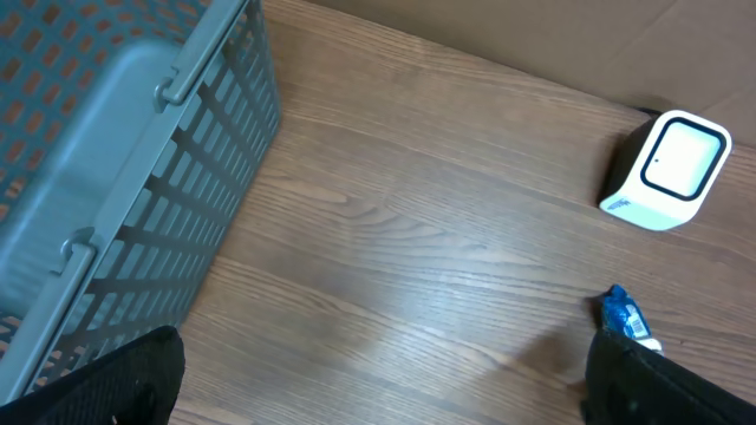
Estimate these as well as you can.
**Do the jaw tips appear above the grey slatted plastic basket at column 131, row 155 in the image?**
No.

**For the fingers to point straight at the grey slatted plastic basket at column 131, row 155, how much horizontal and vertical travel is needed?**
5.4 inches to the left and 0.3 inches up, roughly.

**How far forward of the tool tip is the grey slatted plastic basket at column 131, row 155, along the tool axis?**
5.3 inches along the approach axis.

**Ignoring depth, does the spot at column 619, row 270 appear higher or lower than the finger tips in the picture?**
The spot at column 619, row 270 is higher in the picture.

